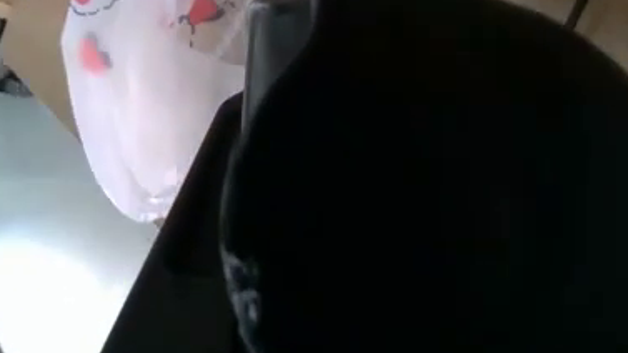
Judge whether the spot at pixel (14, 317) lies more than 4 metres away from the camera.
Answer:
no
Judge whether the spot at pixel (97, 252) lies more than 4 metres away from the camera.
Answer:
no
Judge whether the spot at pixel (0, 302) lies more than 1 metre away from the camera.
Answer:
yes
